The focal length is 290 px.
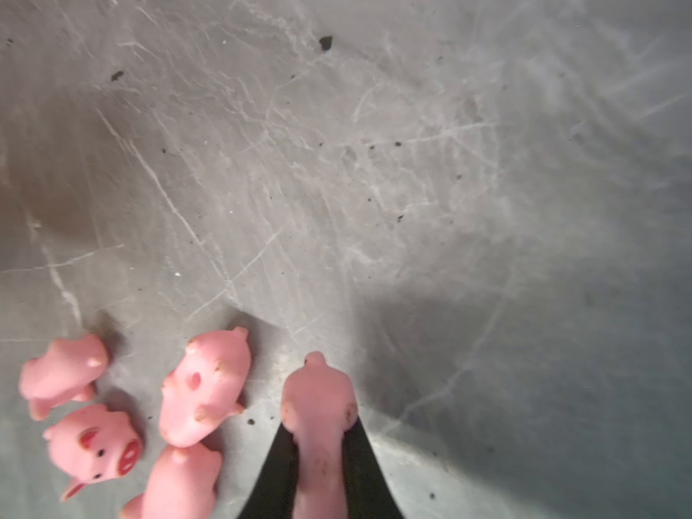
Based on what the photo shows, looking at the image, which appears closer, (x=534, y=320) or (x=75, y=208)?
(x=534, y=320)

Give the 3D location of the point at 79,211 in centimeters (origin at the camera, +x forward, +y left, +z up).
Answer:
(17.8, 17.9, 3.0)

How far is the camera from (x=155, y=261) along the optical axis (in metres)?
0.160

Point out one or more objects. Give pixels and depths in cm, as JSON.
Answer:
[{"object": "pale pink pig", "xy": [317, 401], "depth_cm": 8.1}, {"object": "grey floor", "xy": [408, 180], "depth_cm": 12.5}]

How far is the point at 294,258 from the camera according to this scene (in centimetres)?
13.8

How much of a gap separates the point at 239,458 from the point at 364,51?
191mm

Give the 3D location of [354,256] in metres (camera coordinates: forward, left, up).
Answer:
(0.130, -0.003, 0.002)

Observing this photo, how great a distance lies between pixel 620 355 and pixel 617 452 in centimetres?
3.0

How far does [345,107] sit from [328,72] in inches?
0.75

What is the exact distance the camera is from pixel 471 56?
0.393ft

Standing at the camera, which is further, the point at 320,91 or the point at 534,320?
the point at 320,91

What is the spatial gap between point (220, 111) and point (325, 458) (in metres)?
0.157

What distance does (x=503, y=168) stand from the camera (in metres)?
0.116

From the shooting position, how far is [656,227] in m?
0.105

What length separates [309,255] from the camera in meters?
0.135

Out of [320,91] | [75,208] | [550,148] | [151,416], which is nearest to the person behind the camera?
[550,148]

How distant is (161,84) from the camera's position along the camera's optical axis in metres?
0.162

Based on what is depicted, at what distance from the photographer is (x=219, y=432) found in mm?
146
